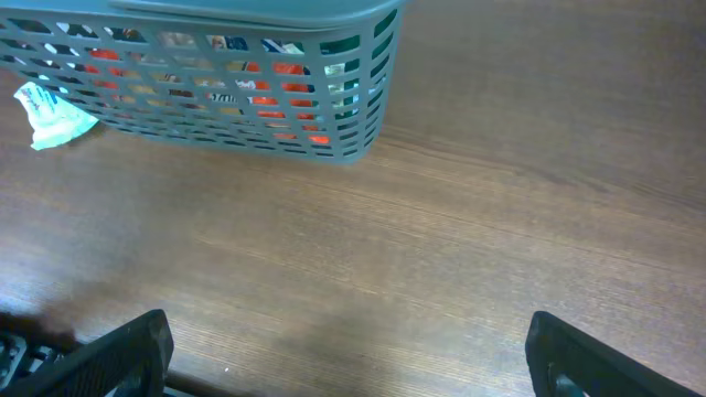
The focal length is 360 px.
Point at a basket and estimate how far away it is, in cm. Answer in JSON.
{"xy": [250, 78], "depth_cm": 26.3}
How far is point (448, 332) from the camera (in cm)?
37.5
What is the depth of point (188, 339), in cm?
39.4
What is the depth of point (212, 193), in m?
0.452
